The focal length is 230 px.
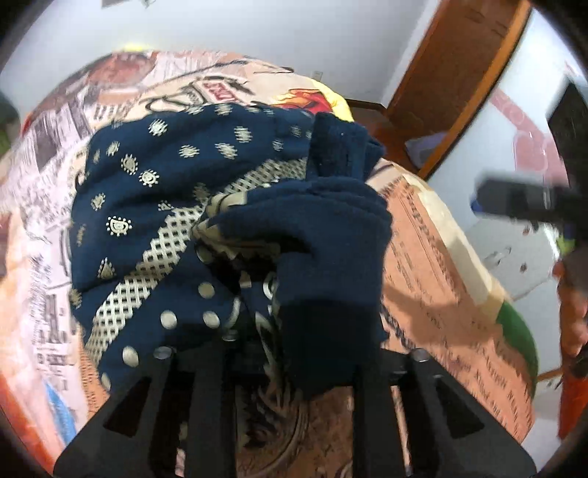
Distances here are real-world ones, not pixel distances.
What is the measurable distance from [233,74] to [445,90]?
1.711 m

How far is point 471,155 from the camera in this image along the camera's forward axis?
0.831 metres

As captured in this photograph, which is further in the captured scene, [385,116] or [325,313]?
[385,116]

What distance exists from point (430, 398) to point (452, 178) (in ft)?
4.217

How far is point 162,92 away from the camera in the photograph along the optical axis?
28.6 centimetres

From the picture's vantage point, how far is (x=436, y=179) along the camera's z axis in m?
1.071

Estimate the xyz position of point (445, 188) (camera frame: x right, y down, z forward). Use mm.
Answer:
(831, -264, 1033)

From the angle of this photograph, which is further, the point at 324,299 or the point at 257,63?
the point at 257,63

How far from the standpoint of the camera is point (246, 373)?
2.62 inches

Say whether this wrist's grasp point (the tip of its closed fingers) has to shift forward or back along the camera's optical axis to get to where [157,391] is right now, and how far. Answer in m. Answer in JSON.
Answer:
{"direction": "back", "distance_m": 0.087}

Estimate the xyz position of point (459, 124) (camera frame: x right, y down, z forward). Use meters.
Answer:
(0.826, -0.560, 0.810)

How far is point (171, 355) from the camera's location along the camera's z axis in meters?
0.060

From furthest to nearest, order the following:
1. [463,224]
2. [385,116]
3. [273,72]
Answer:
1. [385,116]
2. [463,224]
3. [273,72]

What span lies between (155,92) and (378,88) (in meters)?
2.087

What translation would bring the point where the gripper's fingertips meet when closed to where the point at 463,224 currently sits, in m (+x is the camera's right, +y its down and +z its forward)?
(0.912, -0.098, 0.844)

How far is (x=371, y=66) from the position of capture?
144.3cm

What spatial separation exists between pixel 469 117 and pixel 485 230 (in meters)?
0.586

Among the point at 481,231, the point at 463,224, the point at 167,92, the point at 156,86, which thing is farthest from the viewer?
the point at 463,224

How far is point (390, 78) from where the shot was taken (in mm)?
1610

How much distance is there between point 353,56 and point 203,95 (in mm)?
1663

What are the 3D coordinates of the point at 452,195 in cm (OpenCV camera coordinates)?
(85.8, -22.2, 100.5)

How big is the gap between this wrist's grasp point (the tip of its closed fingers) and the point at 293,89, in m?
0.421

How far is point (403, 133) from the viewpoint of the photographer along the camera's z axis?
1.699 meters

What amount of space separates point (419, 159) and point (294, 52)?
113.9 centimetres

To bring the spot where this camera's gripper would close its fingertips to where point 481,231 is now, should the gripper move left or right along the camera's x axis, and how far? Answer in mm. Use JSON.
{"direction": "right", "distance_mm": 709}

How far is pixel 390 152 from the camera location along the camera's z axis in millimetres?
1506

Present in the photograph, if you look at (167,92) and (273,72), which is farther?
(273,72)
